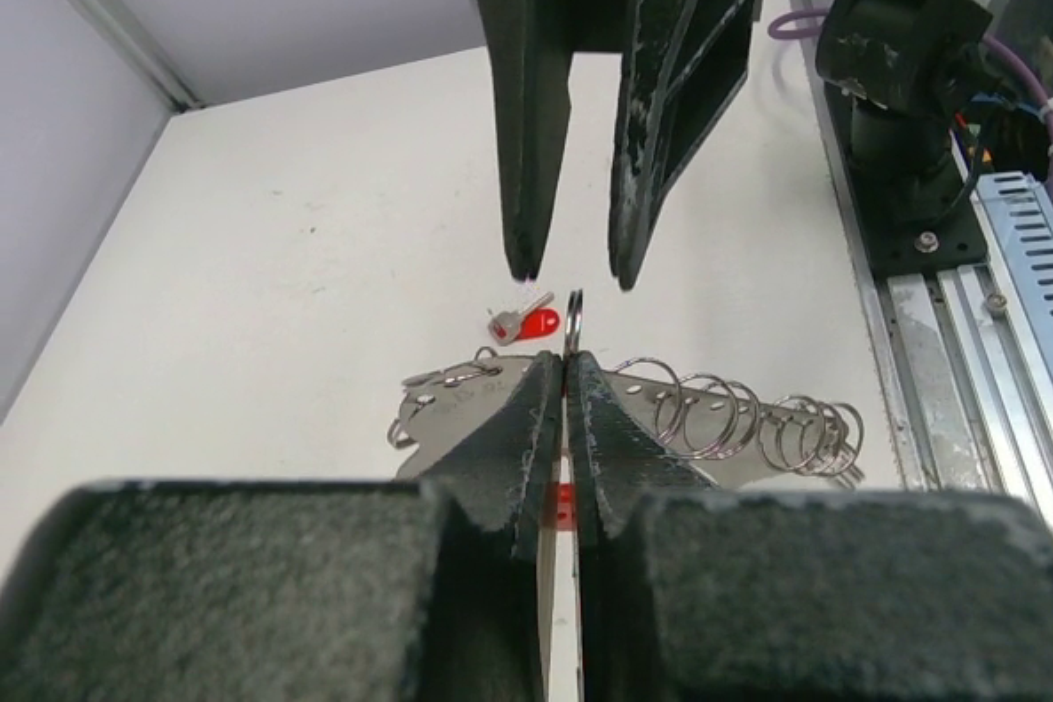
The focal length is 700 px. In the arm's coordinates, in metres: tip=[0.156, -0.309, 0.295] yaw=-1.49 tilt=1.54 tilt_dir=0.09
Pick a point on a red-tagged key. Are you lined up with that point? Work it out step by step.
Red-tagged key: at (542, 320)
Spot straight below the gripper: (722, 632)
Error right in the picture: about -0.102 m
Error up in the picture: about 0.207 m
Picture right, in the arm's axes = (cos(yaw), sin(yaw)) = (cos(-1.49), sin(-1.49)) = (0.081, -0.997)
Picture up, in the arm's axes = (-sin(yaw), cos(yaw)) = (0.997, 0.081)
Move = error right * picture right + error up * picture up = -0.102 * (0.081, -0.997) + 0.207 * (0.997, 0.081) = (0.198, 0.118) m
Goal = tip + move = (0.156, -0.309) + (0.198, 0.118) = (0.354, -0.191) m
Length of the move = sqrt(0.198^2 + 0.118^2) = 0.230 m
Lined up (within 0.02 m)? 0.230 >= 0.02, so no
